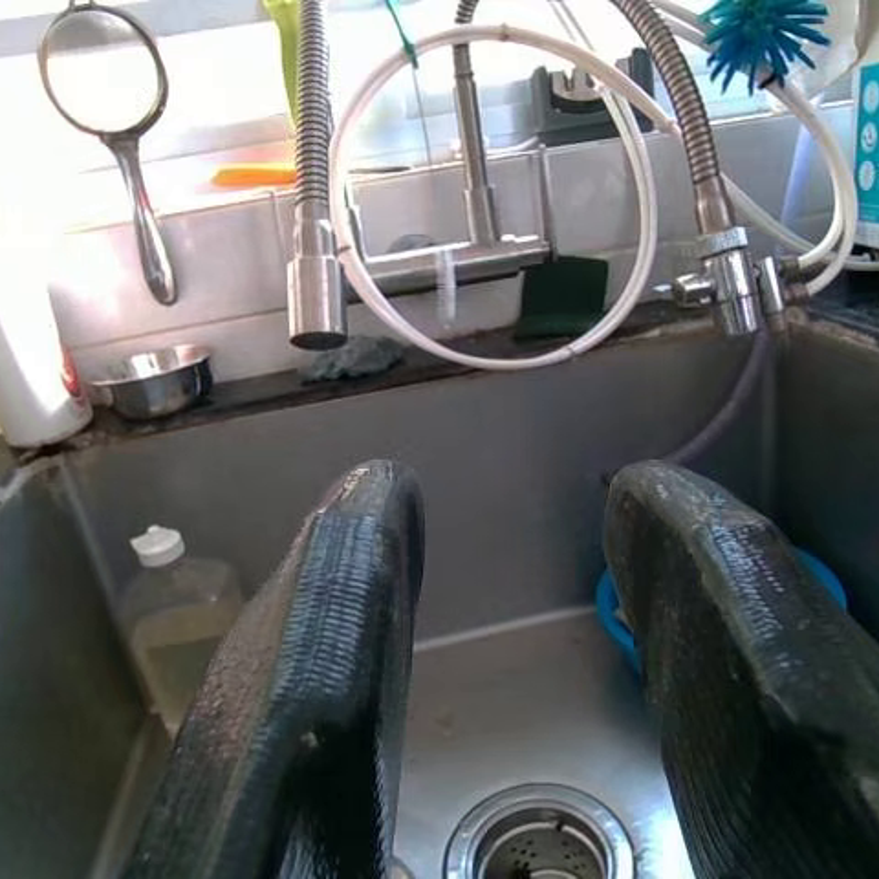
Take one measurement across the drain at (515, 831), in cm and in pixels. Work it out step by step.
Actual size ≈ 10.1 cm
Opposite edges: (455, 831), (623, 831)
Size in pixels = 623 − 455 = 168 px
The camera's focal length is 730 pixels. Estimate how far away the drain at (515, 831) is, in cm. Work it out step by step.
Depth = focal length × actual size / size in pixels = 730 × 10.1 / 168 = 43.9 cm
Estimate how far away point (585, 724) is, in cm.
49.7
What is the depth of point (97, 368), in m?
0.538
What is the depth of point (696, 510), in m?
0.079
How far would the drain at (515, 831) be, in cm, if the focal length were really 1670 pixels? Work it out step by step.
Depth = focal length × actual size / size in pixels = 1670 × 10.1 / 168 = 100.4 cm
